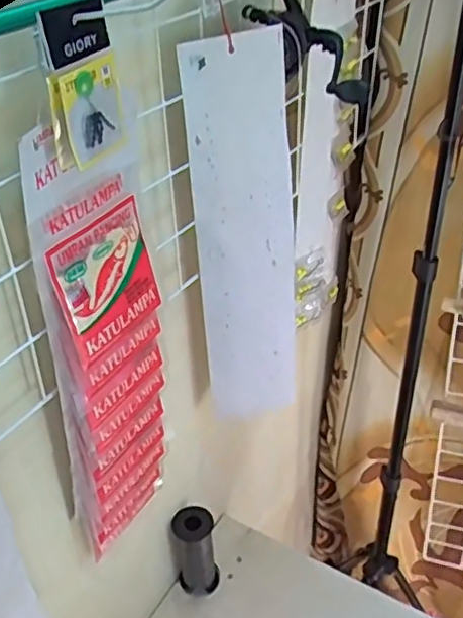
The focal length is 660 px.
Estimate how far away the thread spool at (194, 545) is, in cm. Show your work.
Endpoints: (191, 505), (200, 595)
Physical size ≈ 11.3 cm
Size in pixels = √((200 - 191)² + (595 - 505)²) = 90 px
Distance = focal length · physical size / size in pixels = 660 · 11.3 / 90 = 82.9 cm
